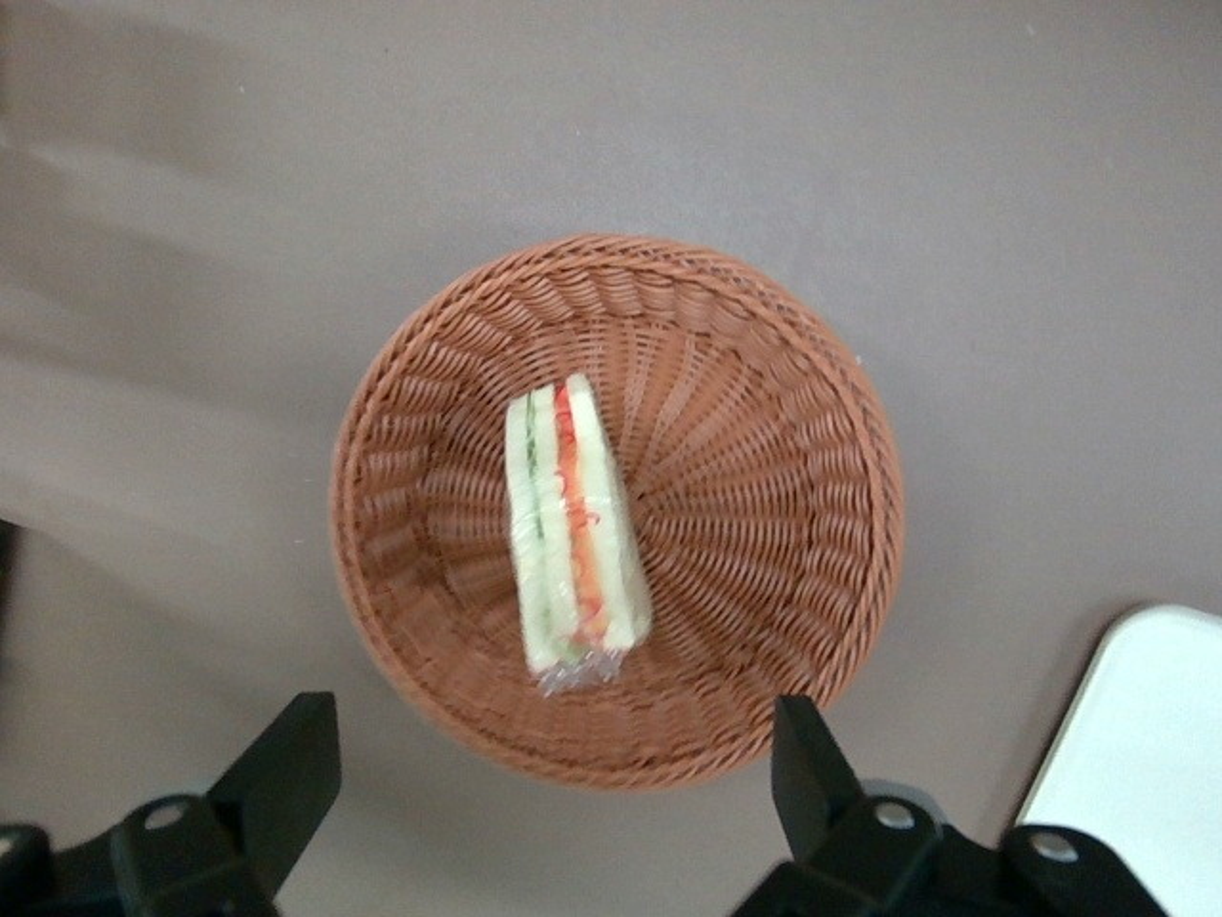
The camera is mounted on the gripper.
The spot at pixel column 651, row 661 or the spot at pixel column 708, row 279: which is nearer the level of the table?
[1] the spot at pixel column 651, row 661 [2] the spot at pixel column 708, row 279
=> 1
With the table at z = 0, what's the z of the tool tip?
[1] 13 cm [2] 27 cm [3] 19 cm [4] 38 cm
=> 2
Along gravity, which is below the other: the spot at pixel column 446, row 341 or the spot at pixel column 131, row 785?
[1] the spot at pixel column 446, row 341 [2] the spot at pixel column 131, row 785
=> 2
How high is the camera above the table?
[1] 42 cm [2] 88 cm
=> 1
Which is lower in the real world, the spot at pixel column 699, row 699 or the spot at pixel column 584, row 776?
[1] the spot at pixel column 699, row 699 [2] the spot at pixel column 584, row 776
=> 1
